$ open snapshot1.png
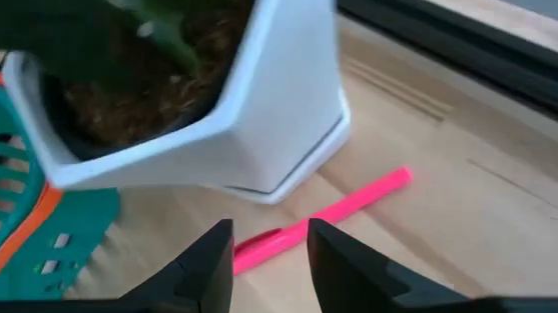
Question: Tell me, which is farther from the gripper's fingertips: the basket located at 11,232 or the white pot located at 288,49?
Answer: basket

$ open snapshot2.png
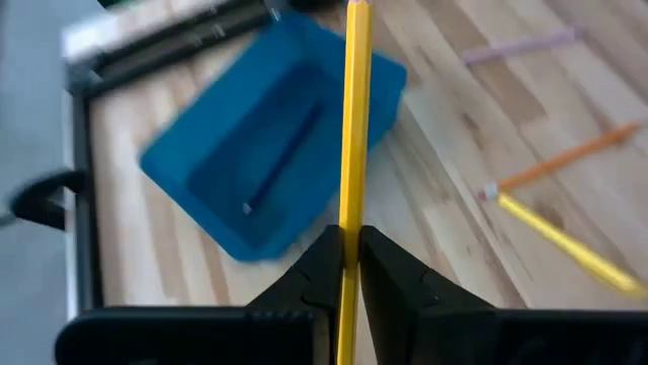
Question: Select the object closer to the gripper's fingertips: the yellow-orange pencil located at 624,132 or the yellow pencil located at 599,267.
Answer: yellow pencil

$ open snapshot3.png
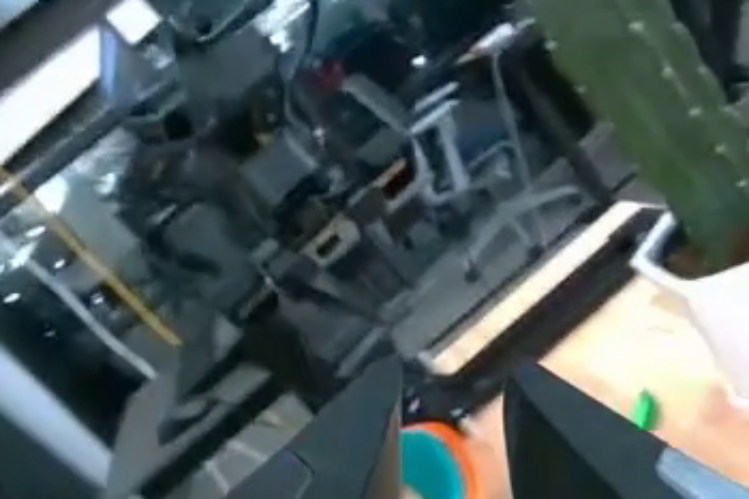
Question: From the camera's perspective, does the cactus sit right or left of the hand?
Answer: right

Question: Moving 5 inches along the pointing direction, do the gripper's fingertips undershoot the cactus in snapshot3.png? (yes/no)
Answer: Yes

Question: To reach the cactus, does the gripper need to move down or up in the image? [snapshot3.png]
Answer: up

